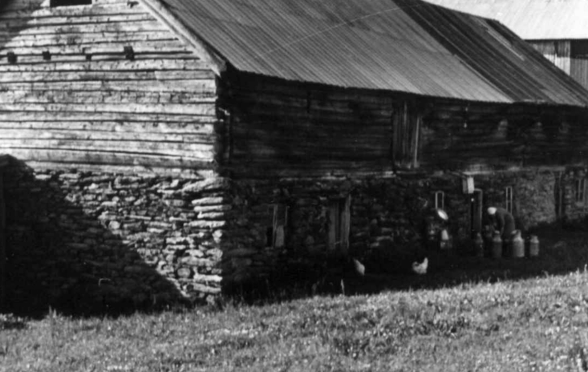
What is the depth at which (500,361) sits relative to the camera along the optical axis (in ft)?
41.1

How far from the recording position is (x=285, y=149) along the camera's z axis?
64.1ft

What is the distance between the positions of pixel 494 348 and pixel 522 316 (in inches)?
72.4

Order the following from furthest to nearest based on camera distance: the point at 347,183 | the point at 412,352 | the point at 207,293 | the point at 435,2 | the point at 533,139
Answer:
the point at 435,2 → the point at 533,139 → the point at 347,183 → the point at 207,293 → the point at 412,352

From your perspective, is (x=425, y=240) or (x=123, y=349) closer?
(x=123, y=349)

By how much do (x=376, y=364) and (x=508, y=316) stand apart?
3034mm

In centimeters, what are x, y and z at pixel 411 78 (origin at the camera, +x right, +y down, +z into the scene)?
(266, -245, 2328)

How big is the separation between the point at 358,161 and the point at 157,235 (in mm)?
5075

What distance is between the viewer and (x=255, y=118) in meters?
18.9

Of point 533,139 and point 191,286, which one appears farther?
point 533,139

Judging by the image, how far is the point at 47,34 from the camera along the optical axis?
66.4ft

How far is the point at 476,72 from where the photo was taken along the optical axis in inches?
1080

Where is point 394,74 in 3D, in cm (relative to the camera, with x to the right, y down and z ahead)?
(223, -247, 2274)

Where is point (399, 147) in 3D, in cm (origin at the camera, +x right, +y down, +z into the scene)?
(234, -85, 2284)

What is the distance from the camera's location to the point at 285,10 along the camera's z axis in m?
22.6

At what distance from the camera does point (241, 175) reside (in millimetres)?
18451

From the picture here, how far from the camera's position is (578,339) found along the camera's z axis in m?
13.4

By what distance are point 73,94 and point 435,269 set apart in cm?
811

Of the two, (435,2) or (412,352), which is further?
(435,2)

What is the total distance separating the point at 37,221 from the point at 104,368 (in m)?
7.69

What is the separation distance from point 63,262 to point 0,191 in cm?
199

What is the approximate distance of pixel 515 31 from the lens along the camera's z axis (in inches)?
1490

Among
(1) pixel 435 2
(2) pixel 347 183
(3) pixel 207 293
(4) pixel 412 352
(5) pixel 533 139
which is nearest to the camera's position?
(4) pixel 412 352
